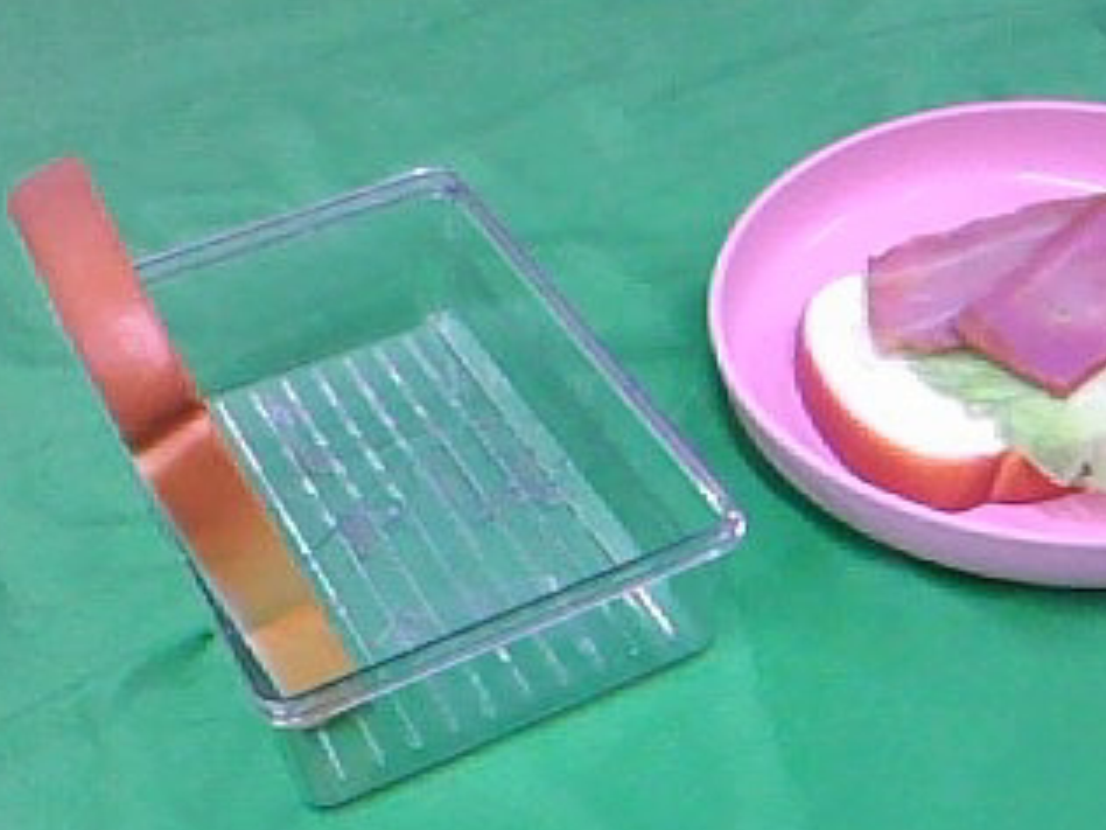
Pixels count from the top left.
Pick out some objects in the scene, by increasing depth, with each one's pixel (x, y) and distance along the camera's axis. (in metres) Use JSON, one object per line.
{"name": "red and white food slice", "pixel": [869, 407], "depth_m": 0.502}
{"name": "clear plastic basket", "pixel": [498, 530], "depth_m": 0.508}
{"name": "ham slice", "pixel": [918, 288], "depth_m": 0.523}

